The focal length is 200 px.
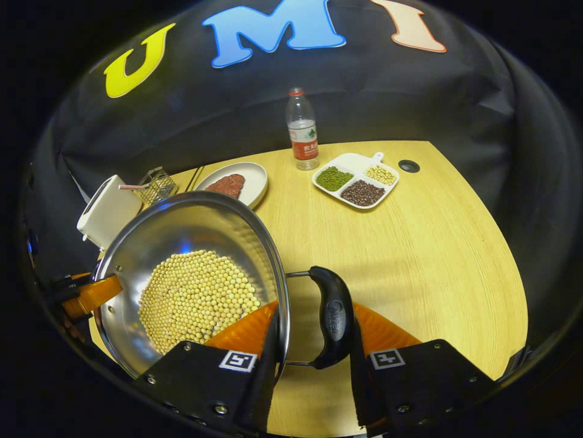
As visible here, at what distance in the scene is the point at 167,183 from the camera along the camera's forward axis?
0.53m

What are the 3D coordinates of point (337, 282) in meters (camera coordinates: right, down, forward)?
(0.029, 0.046, 0.116)

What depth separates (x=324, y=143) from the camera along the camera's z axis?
545 mm

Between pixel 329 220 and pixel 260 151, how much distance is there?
383 mm

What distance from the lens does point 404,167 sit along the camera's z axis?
40.5 cm

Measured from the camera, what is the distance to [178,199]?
0.21 m

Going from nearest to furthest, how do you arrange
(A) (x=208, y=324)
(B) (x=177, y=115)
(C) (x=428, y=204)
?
(A) (x=208, y=324) < (C) (x=428, y=204) < (B) (x=177, y=115)

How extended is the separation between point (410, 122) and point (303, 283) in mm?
569

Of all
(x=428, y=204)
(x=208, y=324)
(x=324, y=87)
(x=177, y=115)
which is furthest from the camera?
(x=177, y=115)

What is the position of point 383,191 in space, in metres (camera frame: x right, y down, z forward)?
(0.181, -0.063, 0.351)

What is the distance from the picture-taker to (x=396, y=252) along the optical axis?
10.84 inches

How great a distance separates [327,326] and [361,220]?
0.27m

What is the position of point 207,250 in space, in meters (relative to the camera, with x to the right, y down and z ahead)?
(-0.106, 0.044, 0.227)

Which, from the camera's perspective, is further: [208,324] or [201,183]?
[201,183]

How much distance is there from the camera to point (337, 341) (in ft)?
0.28

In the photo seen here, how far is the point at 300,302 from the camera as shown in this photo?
0.26 m

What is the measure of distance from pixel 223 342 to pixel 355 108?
59.0cm

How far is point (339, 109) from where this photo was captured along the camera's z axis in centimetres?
44.8

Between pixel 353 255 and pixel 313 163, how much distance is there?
279 millimetres

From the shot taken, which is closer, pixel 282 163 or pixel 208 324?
pixel 208 324

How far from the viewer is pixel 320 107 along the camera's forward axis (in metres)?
0.45

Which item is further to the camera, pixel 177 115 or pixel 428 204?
pixel 177 115

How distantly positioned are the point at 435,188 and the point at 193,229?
1.524ft
